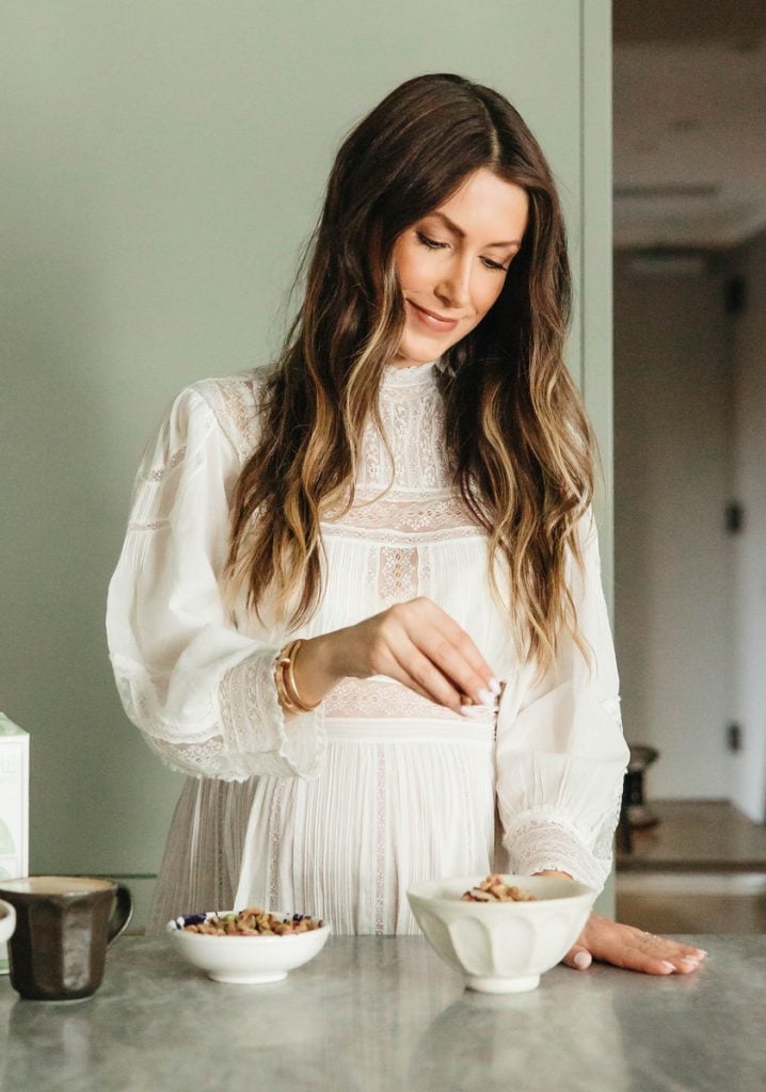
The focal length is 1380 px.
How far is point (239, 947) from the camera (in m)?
1.068
